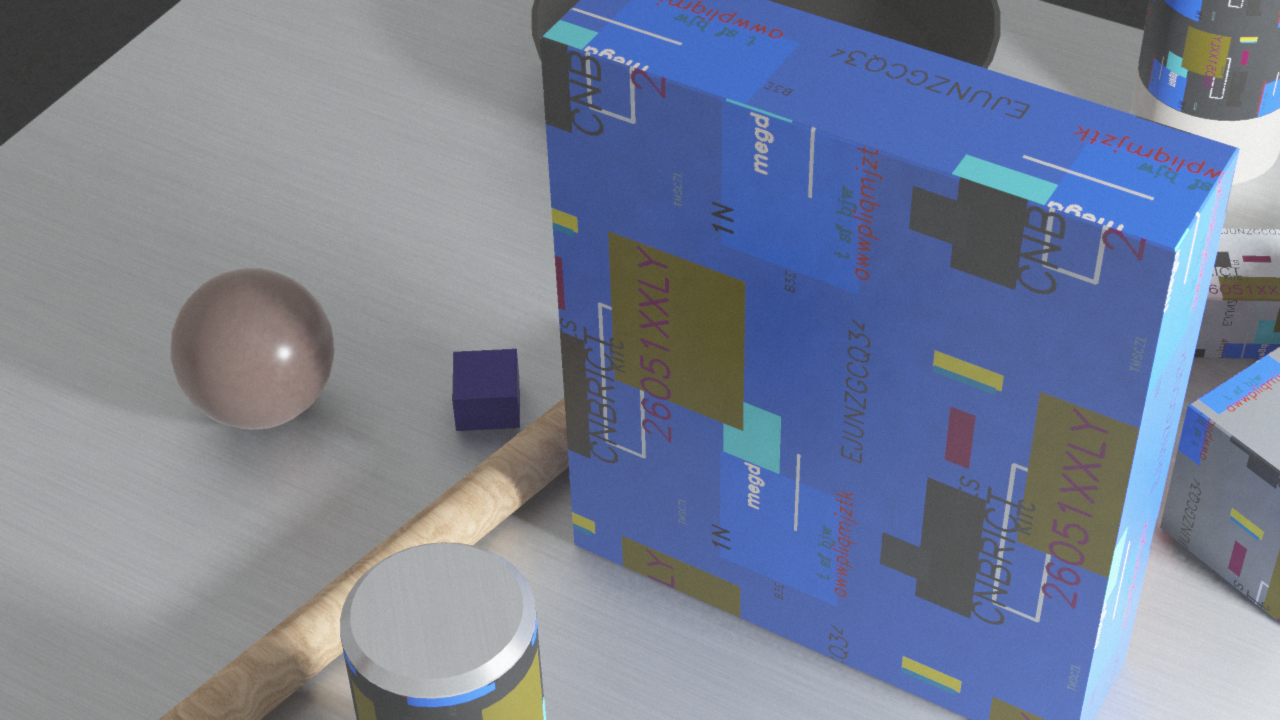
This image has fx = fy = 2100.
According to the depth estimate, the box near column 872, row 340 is 0.71 m from the camera.
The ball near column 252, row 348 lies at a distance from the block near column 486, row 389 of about 0.10 m.
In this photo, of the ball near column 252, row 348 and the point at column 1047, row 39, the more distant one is the point at column 1047, row 39.
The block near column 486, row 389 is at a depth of 0.92 m.
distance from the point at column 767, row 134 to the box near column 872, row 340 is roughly 0.08 m
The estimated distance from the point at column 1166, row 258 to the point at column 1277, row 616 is 0.28 m.
